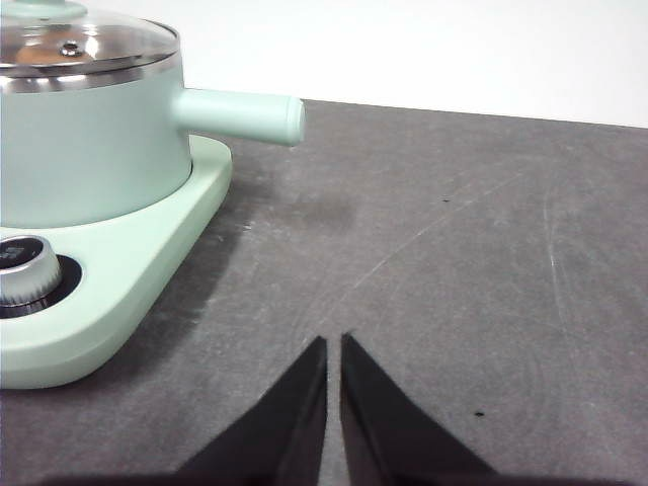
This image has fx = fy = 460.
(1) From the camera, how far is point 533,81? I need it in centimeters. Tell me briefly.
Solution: Somewhere near 65.8 cm.
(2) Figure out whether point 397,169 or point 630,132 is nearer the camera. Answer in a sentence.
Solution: The nearer one is point 397,169.
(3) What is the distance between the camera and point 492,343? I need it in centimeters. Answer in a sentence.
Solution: I'd estimate 29.2 cm.
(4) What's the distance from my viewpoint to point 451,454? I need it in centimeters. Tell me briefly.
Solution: Approximately 7.0 cm.
